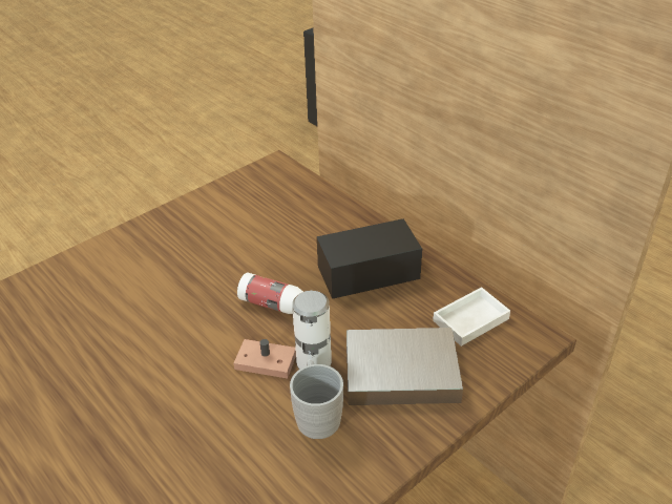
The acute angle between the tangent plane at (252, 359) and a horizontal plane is 2 deg.
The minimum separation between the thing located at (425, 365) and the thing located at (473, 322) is 0.7 cm.
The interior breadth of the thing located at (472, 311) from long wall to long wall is 6.1 cm.
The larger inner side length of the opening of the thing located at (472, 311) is 9.6 cm.
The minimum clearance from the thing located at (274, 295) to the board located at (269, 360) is 6.9 cm.
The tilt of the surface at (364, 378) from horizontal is 0 deg.
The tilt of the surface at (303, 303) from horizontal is 0 deg.
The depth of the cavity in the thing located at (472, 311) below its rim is 1.5 cm.
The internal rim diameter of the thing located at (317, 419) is 6.6 cm.
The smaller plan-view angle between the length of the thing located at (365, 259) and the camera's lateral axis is 17 deg.
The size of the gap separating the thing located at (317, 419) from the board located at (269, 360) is 4.1 cm.
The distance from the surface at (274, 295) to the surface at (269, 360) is 12.0 cm.
